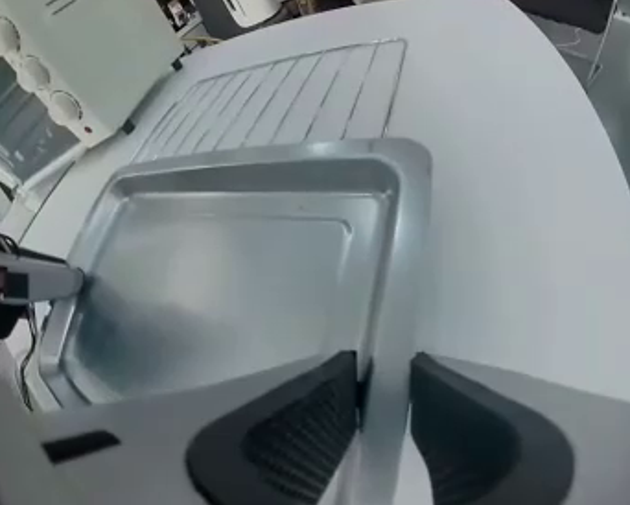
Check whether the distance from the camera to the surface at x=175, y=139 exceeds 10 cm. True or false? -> True
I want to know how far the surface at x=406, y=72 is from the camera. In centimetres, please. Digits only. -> 19.6
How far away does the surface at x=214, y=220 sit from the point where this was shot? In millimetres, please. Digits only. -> 182
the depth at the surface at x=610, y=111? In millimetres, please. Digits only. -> 726
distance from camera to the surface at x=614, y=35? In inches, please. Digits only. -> 33.0
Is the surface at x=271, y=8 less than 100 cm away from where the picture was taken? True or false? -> False
